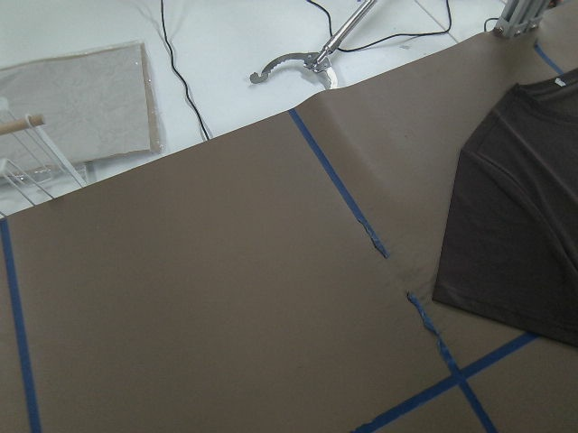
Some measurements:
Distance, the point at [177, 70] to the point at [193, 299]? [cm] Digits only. 49.4
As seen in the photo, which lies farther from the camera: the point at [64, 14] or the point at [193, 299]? point at [64, 14]
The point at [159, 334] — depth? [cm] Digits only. 45.9
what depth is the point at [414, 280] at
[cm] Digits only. 48.3
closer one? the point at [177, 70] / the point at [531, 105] point at [531, 105]
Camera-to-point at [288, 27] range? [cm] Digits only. 84.4
